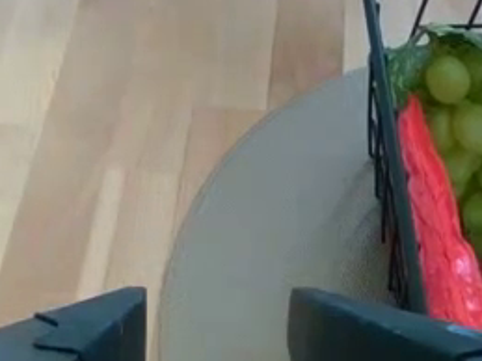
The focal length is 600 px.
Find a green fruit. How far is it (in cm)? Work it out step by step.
Location: (445, 75)
Endpoints: (435, 57), (458, 102)
Apparent span = √((458 - 435)² + (102 - 57)²) = 51 px
Actual span ≈ 2.2 cm
Depth = focal length · actual span / apparent span = 600 · 2.2 / 51 = 25.9 cm
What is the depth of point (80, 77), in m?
0.42
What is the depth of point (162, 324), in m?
0.33
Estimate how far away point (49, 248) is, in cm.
35.3
